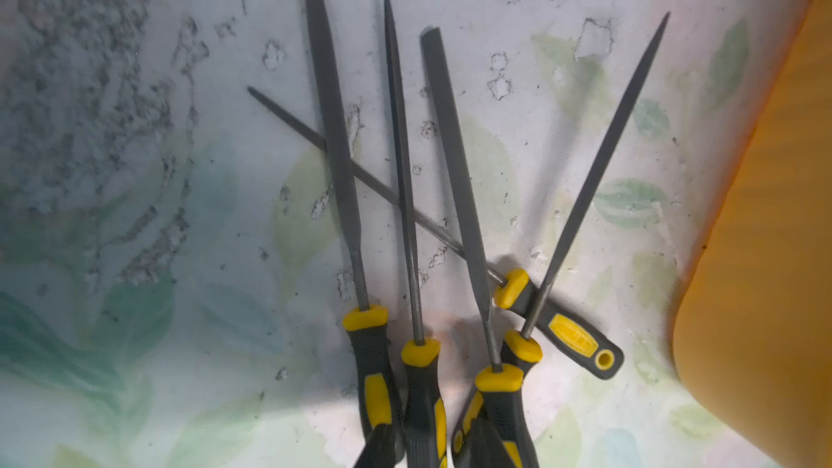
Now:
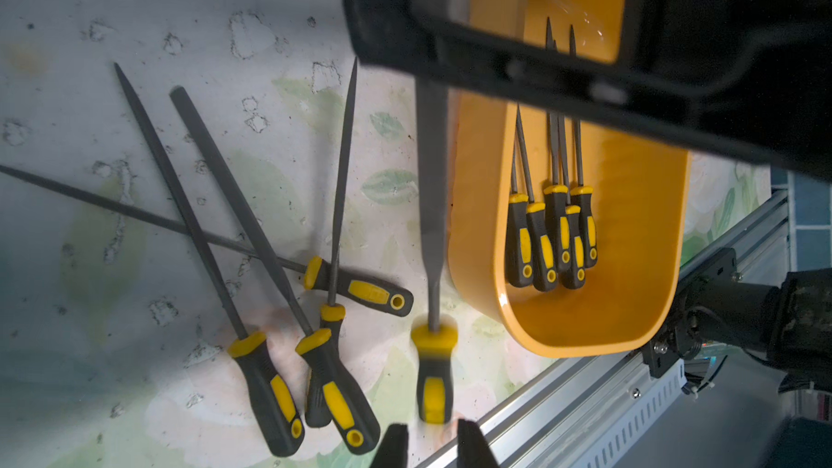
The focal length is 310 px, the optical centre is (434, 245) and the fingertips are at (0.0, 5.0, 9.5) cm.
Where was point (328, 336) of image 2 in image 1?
[521, 382]
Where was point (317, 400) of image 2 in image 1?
[473, 445]
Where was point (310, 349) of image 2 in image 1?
[498, 391]
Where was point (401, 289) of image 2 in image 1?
[610, 342]
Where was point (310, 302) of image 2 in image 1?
[496, 324]
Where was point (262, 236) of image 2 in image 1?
[475, 228]
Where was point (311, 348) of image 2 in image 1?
[500, 389]
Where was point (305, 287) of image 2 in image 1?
[497, 304]
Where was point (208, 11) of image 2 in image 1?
out of view
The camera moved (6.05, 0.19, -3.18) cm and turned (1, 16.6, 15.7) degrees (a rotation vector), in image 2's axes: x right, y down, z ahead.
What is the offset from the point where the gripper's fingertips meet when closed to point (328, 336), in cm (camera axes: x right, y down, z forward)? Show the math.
Same point in image 1: (521, 382)
Lens distortion: small
Without the rotation = (521, 382) rotated by (-1, -16.6, -15.7) degrees = (463, 366)
Disparity in x = 463 - 328 = 135 px
Pixels from centre = 463 - 434 = 29 px
Depth = (focal length * move right - pixels from centre * move ahead) / disparity = (310 * 6.05 - 29 * (-3.18)) / 135 = (1875.5 - (-92.22)) / 135 = 1967.72 / 135 = 14.6 cm
Right of the camera: about -5.0 cm
Down from the camera: about 4.0 cm
From the fingertips = (right, down, depth) - fingertips = (-5.0, 4.0, 14.6) - (0.0, 5.0, 9.5) = (-5.0, -1.0, 5.1) cm
Would closing now pinch that exact spot? no
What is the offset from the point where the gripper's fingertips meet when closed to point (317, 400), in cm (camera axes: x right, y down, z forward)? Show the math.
Same point in image 1: (473, 445)
Lens distortion: small
Without the rotation = (473, 445) rotated by (-1, -16.6, -15.7) degrees = (437, 443)
Disparity in x = 437 - 317 = 120 px
Pixels from centre = 437 - 434 = 3 px
Depth = (focal length * move right - pixels from centre * move ahead) / disparity = (310 * 6.05 - 3 * (-3.18)) / 120 = (1875.5 - (-9.54)) / 120 = 1885.04 / 120 = 15.7 cm
Right of the camera: about -5.9 cm
Down from the camera: about 7.4 cm
From the fingertips = (right, down, depth) - fingertips = (-5.9, 7.4, 15.7) - (0.0, 5.0, 9.5) = (-5.9, 2.4, 6.2) cm
Would closing now pinch that exact spot? no
